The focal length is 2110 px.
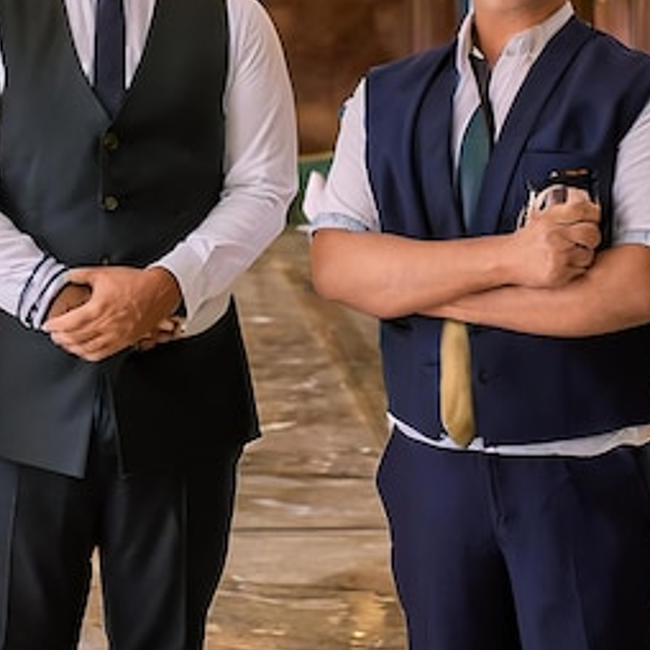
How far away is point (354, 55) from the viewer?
54.9 ft

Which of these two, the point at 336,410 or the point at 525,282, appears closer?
the point at 525,282

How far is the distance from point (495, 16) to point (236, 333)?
630 millimetres

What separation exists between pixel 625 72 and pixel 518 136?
167mm

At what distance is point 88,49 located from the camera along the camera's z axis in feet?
9.84

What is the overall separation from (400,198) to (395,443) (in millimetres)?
359

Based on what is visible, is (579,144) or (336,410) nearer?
(579,144)

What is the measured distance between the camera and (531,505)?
2886 mm

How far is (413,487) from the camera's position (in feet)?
9.81

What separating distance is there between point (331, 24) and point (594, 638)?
14134 mm

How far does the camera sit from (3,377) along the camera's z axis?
2.97 meters

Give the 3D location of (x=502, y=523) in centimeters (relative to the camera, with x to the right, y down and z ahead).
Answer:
(24, 27, 292)

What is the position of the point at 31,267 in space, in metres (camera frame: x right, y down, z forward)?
(-0.40, -0.08, 2.86)

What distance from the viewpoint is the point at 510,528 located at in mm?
2911

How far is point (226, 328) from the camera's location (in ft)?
10.3

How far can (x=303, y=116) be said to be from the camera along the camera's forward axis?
55.8 ft

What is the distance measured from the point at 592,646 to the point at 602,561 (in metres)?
0.12

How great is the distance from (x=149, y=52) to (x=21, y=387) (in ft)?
1.68

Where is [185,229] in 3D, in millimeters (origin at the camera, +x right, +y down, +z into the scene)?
(-199, -137, 3001)

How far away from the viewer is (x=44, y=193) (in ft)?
9.65
